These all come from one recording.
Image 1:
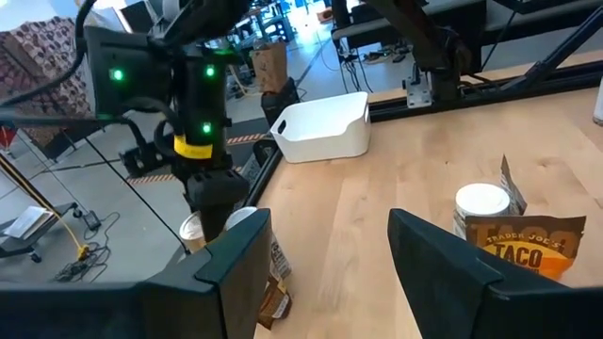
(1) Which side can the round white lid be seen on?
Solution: right
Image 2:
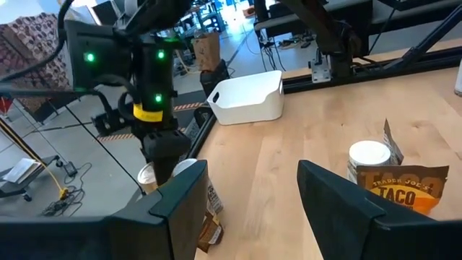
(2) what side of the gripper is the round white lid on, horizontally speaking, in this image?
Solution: right
